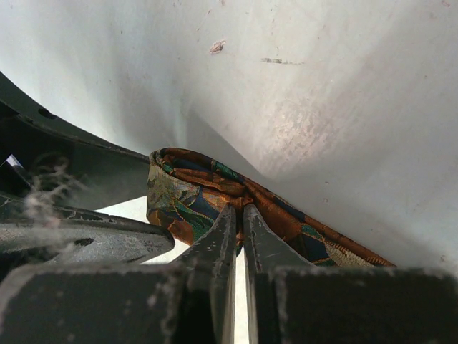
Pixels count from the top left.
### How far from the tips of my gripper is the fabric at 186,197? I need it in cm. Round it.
roughly 3 centimeters

